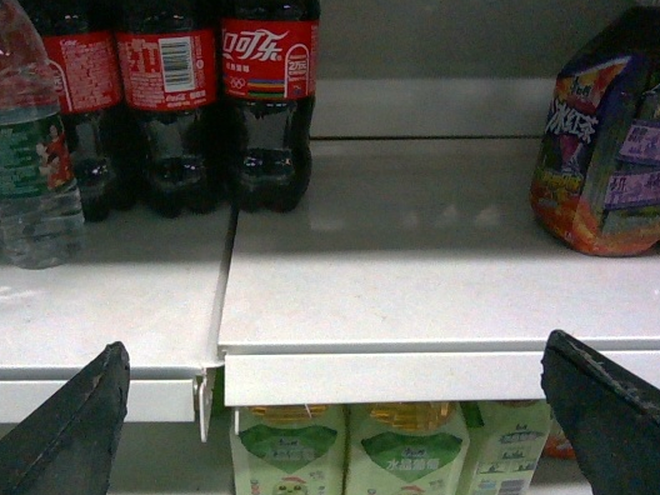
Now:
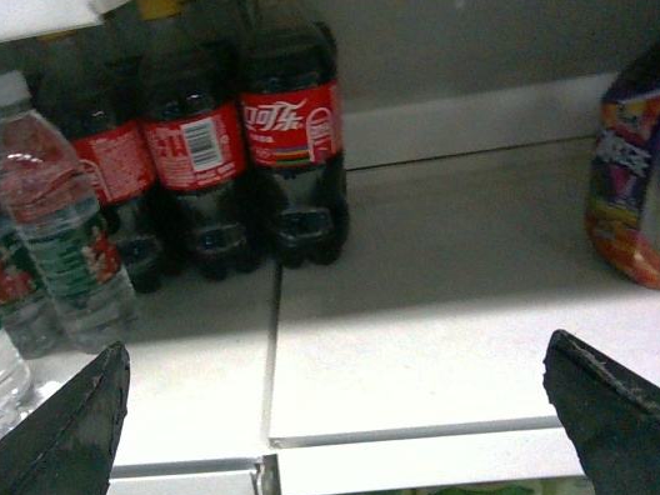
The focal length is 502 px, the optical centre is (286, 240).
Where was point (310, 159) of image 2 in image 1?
[284, 95]
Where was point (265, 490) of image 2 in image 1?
[205, 403]
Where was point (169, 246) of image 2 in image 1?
[124, 175]
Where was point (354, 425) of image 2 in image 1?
[305, 339]
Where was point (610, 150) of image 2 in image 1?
[561, 122]
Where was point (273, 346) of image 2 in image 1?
[225, 274]
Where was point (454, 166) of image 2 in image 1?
[410, 147]
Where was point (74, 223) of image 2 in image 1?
[31, 116]
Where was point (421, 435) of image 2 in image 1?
[371, 353]
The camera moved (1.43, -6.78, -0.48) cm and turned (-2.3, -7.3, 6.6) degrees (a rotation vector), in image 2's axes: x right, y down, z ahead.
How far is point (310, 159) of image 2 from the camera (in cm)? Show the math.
Same point in image 1: (284, 95)
Lens distortion: small
Without the rotation = (284, 95) rotated by (2.3, 7.3, -6.6) degrees = (330, 70)
Shift in y = 70 - 159 = -89 px
Pixels from centre = 70 - 240 = -170 px
Depth = (focal length * move down - pixels from centre * move ahead) / shift = (502 * (-6.78) - (-170) * (-0.48)) / (-89) = (-3403.56 - 81.6) / (-89) = -3485.16 / (-89) = 39.2 cm
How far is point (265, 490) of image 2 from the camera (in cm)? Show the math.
Same point in image 1: (205, 403)
Lens distortion: small
Without the rotation = (205, 403) rotated by (2.3, 7.3, -6.6) degrees = (288, 384)
Shift in y = 384 - 490 = -106 px
Pixels from centre = 384 - 240 = 144 px
Depth = (focal length * move down - pixels from centre * move ahead) / shift = (502 * (-6.78) - 144 * (-0.48)) / (-106) = (-3403.56 - (-69.12)) / (-106) = -3334.44 / (-106) = 31.5 cm
